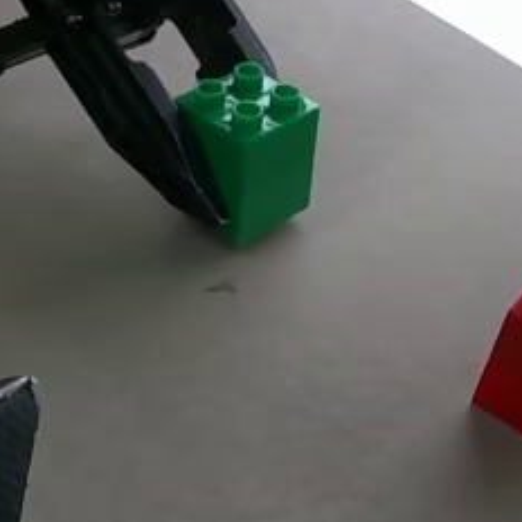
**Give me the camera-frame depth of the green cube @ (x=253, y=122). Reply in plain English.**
24.4 cm, roughly.

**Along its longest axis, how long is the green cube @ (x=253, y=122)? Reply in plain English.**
Around 4.8 cm long.

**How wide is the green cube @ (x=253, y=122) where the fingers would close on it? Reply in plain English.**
That'd be about 3.2 cm.

